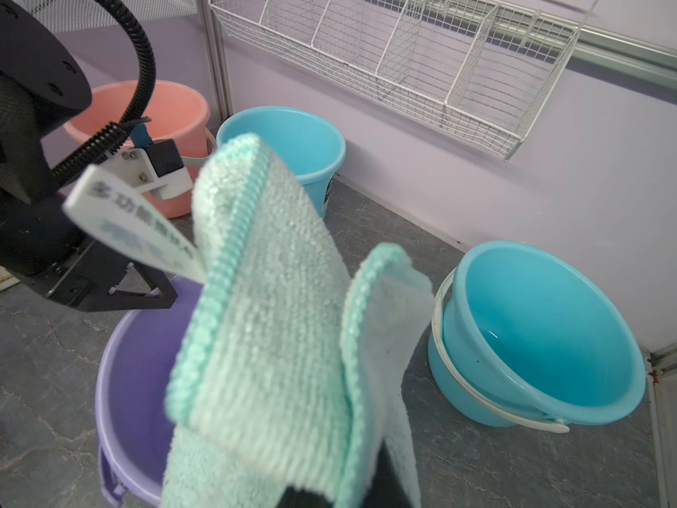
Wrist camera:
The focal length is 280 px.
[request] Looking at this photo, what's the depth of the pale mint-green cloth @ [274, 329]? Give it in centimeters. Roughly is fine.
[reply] 6 cm
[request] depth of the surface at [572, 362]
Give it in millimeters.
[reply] 378 mm
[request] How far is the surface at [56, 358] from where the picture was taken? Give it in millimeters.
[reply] 412 mm
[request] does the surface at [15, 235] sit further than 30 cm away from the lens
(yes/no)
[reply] No
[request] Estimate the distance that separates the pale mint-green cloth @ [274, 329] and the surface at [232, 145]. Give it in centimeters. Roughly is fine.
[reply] 4 cm
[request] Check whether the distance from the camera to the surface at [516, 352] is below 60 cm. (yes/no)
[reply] Yes
